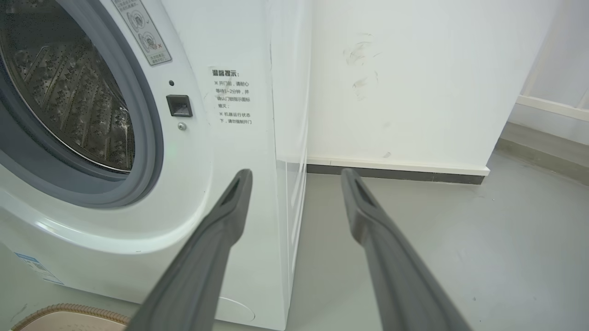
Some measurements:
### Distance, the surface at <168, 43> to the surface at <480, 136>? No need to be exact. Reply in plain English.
The distance of the surface at <168, 43> from the surface at <480, 136> is about 971 millimetres.

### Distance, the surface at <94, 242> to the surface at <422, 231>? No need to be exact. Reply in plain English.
The distance of the surface at <94, 242> from the surface at <422, 231> is about 813 millimetres.

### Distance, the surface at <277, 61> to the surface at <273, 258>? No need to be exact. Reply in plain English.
The distance of the surface at <277, 61> from the surface at <273, 258> is about 253 millimetres.

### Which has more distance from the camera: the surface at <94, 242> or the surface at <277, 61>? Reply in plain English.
Of the surface at <277, 61> and the surface at <94, 242>, the one sitting further away is the surface at <94, 242>.

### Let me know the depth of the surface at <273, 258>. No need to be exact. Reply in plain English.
The distance between the lens and the surface at <273, 258> is 316 millimetres.

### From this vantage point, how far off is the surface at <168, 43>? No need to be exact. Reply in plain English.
Measured from the camera, the surface at <168, 43> is 196 millimetres away.

